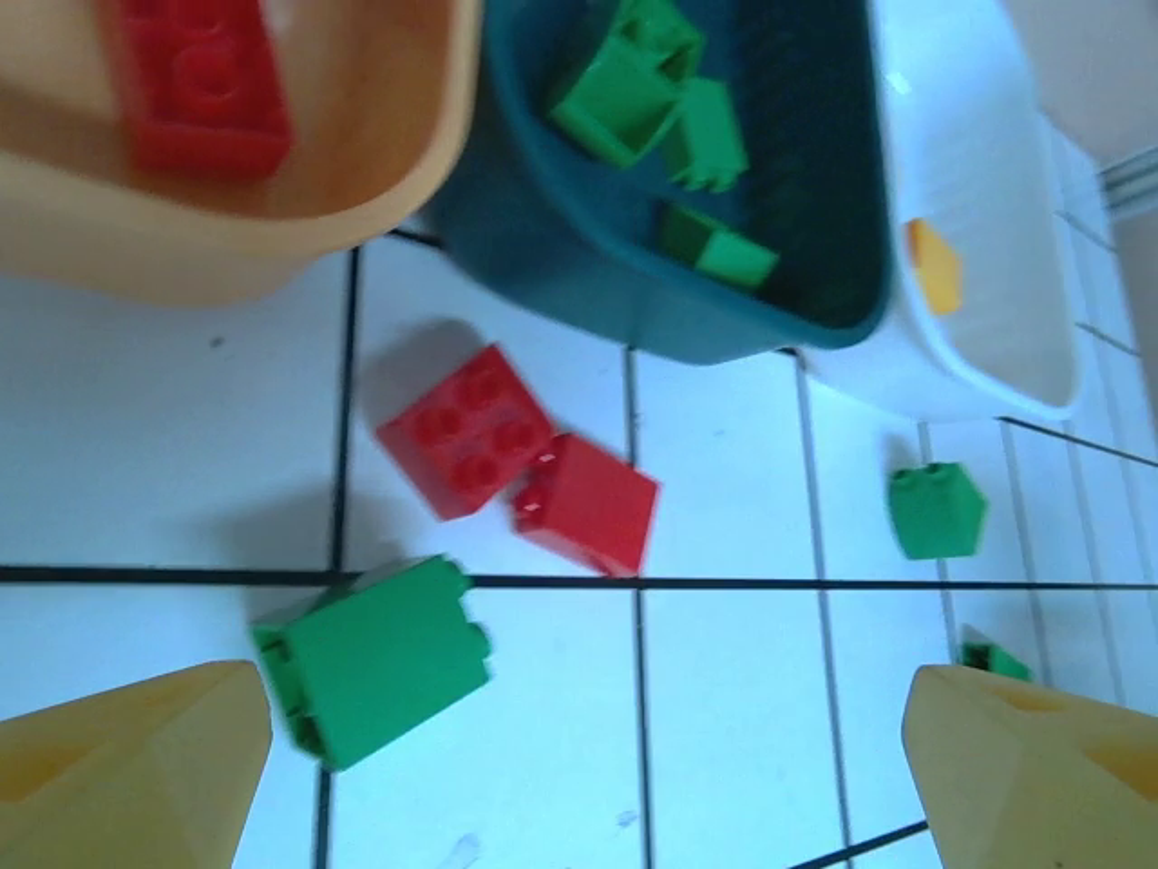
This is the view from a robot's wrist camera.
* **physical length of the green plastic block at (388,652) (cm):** 5
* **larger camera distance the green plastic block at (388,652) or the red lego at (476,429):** red lego
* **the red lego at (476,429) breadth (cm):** 4
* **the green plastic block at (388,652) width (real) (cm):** 3
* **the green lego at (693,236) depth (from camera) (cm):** 25
